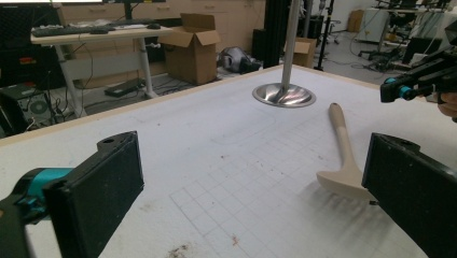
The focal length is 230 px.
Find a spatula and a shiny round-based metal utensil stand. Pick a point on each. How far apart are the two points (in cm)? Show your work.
Spatula: pixel (342, 181), depth ≈ 24.2 cm
Shiny round-based metal utensil stand: pixel (299, 98), depth ≈ 52.7 cm
Difference across the image ≈ 13.0 cm
Depth difference = 52.7 − 24.2 = 28.5 cm
Straight-line distance = √(difference across the image² + depth difference²) = √(13.0² + 28.5²) = 31.3 cm
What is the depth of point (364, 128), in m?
0.43
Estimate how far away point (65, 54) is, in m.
1.66
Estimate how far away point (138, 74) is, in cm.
229.6
